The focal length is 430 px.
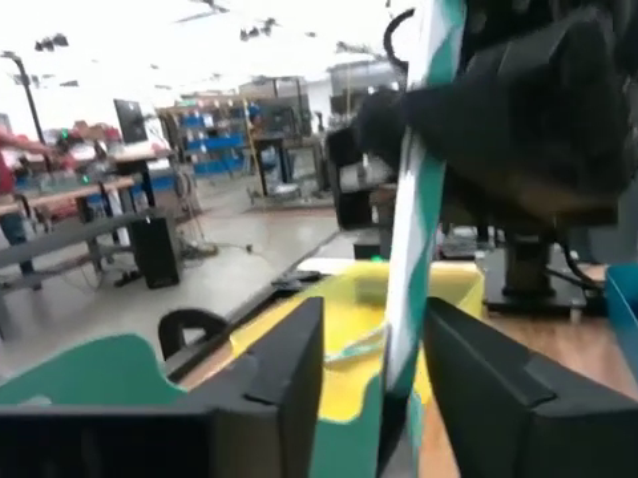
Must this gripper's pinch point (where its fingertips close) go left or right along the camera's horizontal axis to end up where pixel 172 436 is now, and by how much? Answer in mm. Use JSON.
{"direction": "left", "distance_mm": 27}

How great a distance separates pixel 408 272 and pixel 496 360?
0.037 metres

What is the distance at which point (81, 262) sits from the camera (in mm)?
3691

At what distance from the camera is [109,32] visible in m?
4.941

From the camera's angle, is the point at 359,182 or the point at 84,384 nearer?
the point at 359,182

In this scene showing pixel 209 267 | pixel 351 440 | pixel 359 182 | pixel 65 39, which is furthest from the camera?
pixel 65 39

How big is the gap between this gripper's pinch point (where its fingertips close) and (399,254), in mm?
17

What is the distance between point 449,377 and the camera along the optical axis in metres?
0.086

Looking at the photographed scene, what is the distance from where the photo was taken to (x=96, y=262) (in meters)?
3.799

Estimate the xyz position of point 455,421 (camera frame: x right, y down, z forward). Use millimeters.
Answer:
(27, 36, 83)

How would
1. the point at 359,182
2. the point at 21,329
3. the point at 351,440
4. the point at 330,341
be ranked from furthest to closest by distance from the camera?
the point at 21,329 → the point at 330,341 → the point at 351,440 → the point at 359,182

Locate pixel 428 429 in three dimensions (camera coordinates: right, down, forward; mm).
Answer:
(94, 163, 360)

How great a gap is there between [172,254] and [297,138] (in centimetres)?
272.3

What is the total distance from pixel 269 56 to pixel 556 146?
5603mm

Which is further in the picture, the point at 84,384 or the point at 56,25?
the point at 56,25

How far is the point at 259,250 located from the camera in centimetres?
393.2

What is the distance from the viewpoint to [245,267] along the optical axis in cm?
352.8

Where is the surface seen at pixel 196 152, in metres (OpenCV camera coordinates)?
(-1.577, -1.121, 5.628)

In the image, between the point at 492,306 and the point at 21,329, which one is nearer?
the point at 492,306

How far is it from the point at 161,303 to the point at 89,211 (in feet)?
4.665

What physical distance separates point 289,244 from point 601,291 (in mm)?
3530

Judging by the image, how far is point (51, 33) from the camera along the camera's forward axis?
4.695 metres

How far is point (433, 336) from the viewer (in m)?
0.094

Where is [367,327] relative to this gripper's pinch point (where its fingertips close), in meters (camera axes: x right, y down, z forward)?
(0.048, 0.095, 0.448)

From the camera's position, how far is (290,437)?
0.063 meters

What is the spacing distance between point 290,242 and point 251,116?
2.210 m

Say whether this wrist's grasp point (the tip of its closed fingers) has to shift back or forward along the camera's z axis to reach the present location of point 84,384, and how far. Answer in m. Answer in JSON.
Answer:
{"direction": "forward", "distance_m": 0.217}
